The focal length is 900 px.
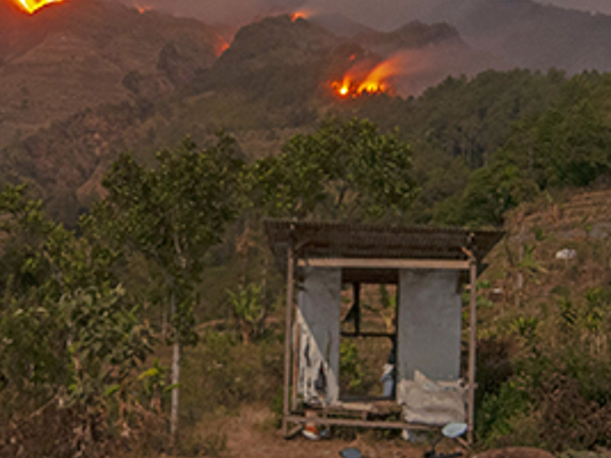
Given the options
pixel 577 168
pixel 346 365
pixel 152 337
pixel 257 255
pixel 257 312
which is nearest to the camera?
pixel 152 337

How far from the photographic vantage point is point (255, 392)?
17858 mm

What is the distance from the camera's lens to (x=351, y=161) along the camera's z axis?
3086cm

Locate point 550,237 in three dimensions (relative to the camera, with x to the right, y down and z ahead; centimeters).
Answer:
(1329, 48, 5005)

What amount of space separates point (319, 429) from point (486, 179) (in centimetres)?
6438

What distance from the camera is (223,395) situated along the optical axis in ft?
58.0

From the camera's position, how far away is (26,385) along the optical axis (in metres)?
12.8

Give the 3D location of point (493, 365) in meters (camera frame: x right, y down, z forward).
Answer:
(3.36, 2.47, 16.41)

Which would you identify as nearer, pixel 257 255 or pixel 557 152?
pixel 257 255

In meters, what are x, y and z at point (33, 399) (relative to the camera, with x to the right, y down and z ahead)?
(-3.76, 2.36, 12.23)

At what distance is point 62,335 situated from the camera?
12.5m

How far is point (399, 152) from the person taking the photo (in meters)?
31.2

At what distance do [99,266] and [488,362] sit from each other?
7.23 meters

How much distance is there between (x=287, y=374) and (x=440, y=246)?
10.6 ft

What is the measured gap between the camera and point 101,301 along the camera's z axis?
1229cm

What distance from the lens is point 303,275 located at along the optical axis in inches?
619

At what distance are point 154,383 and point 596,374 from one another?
6.58m

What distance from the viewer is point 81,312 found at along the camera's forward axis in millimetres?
12162

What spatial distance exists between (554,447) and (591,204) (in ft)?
170

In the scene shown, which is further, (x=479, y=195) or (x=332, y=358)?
(x=479, y=195)

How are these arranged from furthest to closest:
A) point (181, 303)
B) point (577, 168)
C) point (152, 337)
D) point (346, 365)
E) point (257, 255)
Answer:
point (577, 168) > point (257, 255) > point (346, 365) > point (181, 303) > point (152, 337)

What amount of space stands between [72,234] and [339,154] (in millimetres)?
15846

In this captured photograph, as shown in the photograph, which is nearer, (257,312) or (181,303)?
(181,303)
